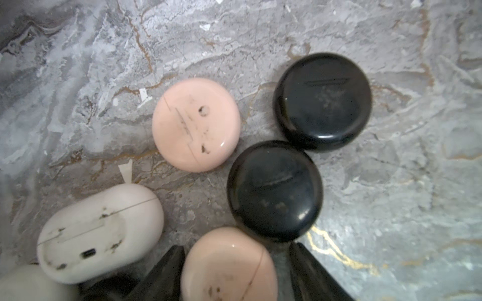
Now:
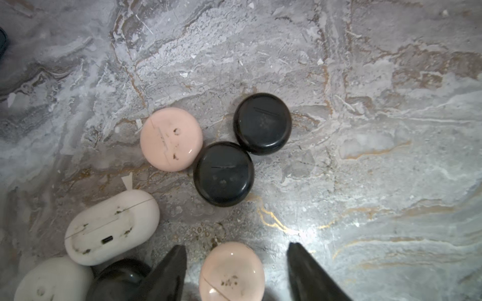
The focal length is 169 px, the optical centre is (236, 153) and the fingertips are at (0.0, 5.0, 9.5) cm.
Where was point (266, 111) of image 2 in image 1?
[330, 83]
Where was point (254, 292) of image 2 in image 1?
out of view
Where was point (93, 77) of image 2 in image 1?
[89, 32]
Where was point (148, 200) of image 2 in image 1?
[148, 201]
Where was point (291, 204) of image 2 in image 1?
[357, 222]
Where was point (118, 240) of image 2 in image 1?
[102, 255]
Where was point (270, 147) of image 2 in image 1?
[336, 140]
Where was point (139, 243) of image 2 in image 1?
[132, 261]
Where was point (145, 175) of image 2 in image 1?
[148, 164]
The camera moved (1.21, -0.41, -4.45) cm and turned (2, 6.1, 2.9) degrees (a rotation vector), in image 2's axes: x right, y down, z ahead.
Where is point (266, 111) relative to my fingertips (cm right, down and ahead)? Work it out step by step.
Same point in image 1: (330, 83)
Lens distortion: small
Corrected for the turn = (330, 83) rotated by (-2, -6.1, -2.9) degrees = (303, 89)
Disparity in x = 303 - 266 = 37 px
Pixels from centre = 303 - 236 = 67 px
Depth = (focal length * move right - pixels from centre * move ahead) / disparity = (169 * 1.21 - 67 * (-4.45)) / 37 = (204.49 - (-298.15)) / 37 = 502.64 / 37 = 13.6 cm
Right of the camera: about 2.4 cm
Down from the camera: about -3.2 cm
Offset = (right, down, depth) - fingertips = (2.4, -3.2, 13.6) - (0.0, 5.0, 9.5) = (2.4, -8.2, 4.1) cm
Is that point where the fingertips would close? no
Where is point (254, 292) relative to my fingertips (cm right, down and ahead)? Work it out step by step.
Same point in image 1: out of view, so can't triangulate
Estimated depth: about 11.4 cm
Right of the camera: about 1.2 cm
Down from the camera: about 8.7 cm
Offset = (right, down, depth) - fingertips = (1.2, 8.7, 11.4) - (0.0, 5.0, 9.5) = (1.2, 3.7, 1.9) cm
Is that point where the fingertips would close? no
